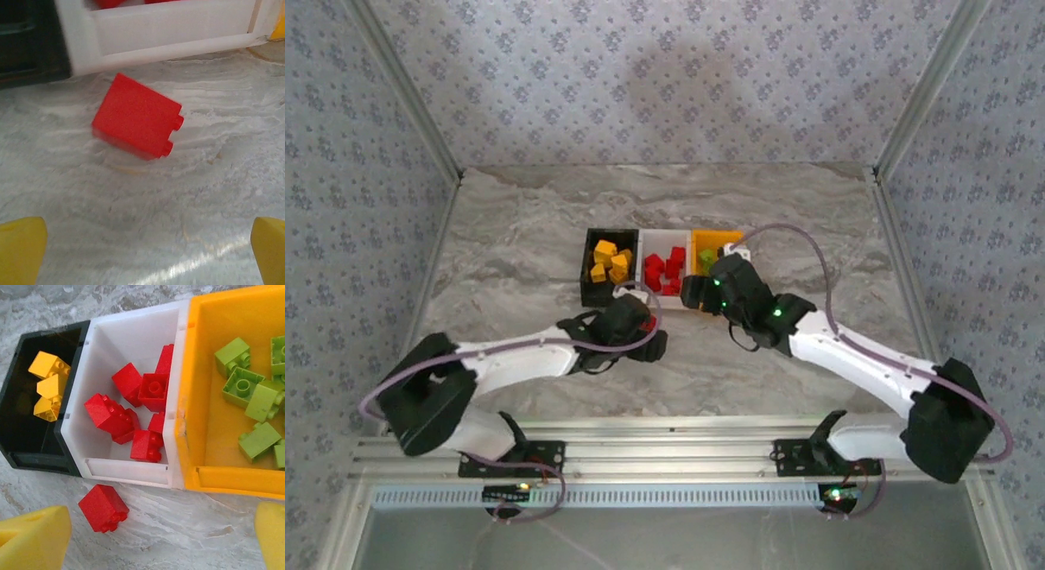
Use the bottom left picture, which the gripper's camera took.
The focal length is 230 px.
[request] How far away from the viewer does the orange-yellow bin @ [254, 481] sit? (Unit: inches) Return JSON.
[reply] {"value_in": 7.1}
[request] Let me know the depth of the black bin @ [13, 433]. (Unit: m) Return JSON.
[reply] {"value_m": 0.310}
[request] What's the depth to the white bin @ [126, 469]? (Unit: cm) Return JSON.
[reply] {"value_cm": 23.4}
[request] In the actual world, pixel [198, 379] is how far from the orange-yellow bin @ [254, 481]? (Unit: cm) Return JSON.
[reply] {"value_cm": 10.2}
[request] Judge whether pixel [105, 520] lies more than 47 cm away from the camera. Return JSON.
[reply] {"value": false}
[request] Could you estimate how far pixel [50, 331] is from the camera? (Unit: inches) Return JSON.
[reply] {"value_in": 12.0}
